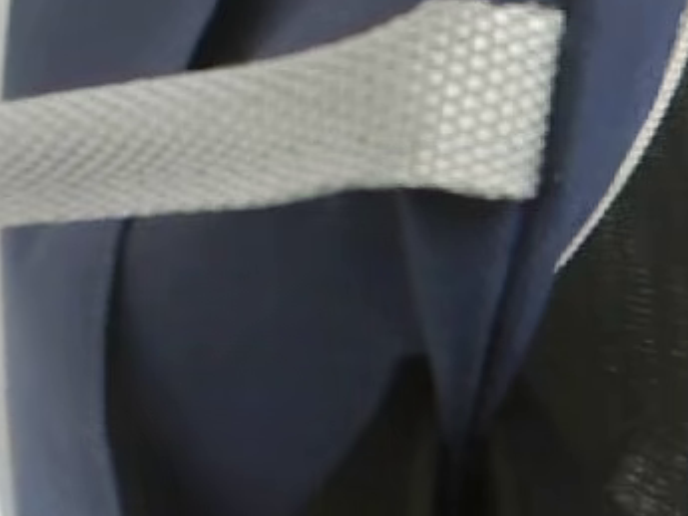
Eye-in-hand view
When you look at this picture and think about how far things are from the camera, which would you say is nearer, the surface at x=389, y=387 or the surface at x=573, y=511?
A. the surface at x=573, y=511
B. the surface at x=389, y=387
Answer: A
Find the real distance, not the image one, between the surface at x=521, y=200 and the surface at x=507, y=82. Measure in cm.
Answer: 1.2 centimetres
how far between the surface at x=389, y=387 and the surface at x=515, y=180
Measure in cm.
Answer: 2.7 centimetres
